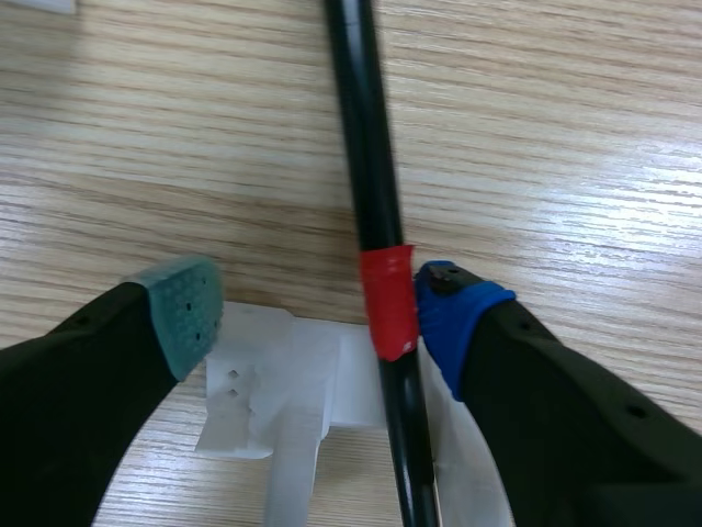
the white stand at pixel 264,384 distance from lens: 13.7 cm.
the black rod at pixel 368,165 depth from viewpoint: 11.2 cm.
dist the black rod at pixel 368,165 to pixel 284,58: 3.8 cm.
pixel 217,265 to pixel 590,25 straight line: 12.9 cm.
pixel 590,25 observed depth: 11.3 cm.
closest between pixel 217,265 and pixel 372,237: Pixel 372,237.
